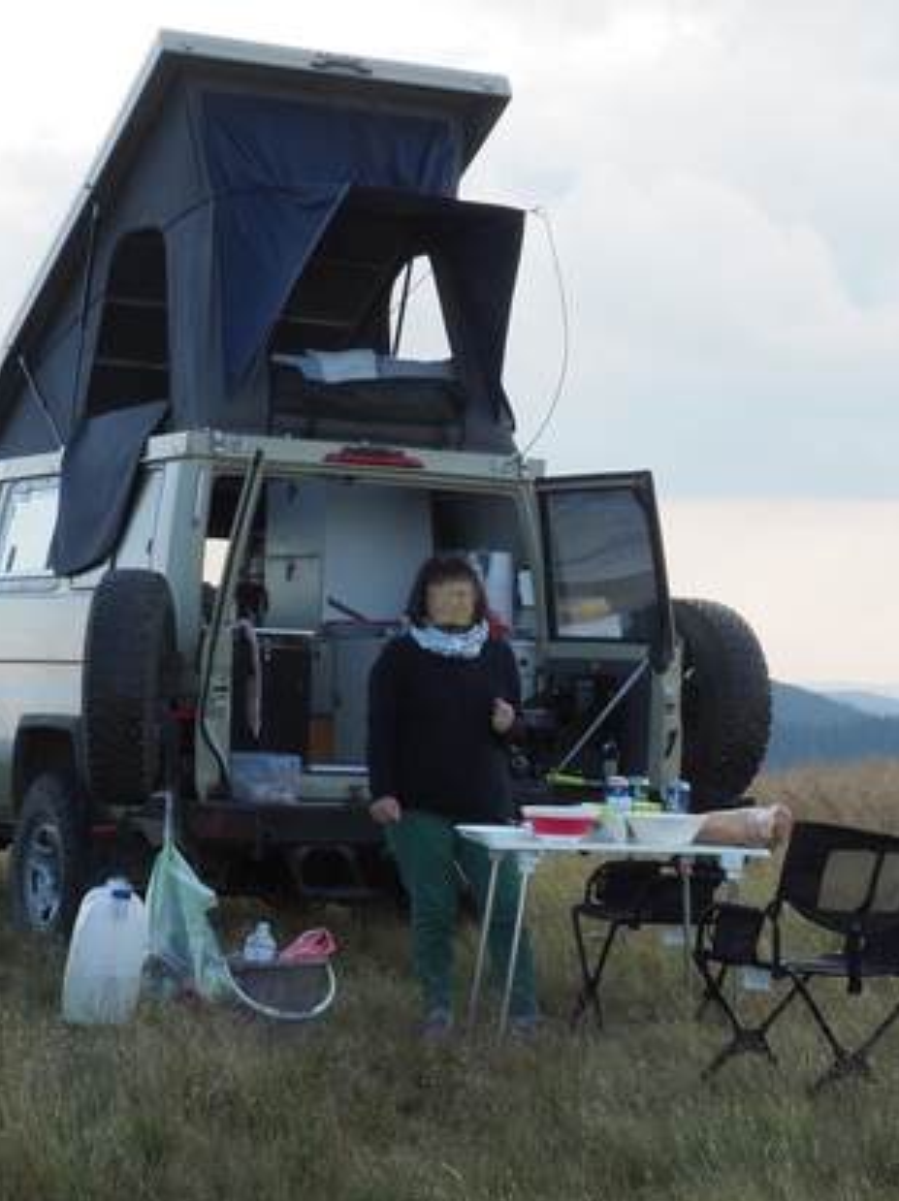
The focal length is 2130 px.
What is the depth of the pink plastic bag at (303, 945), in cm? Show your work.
Edge pixels: (277, 956), (336, 944)
Actual size: about 21.1 cm
Size in the image = sqrt((336 - 277)^2 + (956 - 944)^2) = 60 px
Distance = focal length * actual size / size in the image = 2130 * 21.1 / 60 = 749.0 cm
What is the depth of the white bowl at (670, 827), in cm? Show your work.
Edge pixels: (625, 815), (706, 818)
Actual size: about 26.9 cm
Size in the image = sqrt((706 - 625)^2 + (818 - 815)^2) = 81 px
Distance = focal length * actual size / size in the image = 2130 * 26.9 / 81 = 707.4 cm
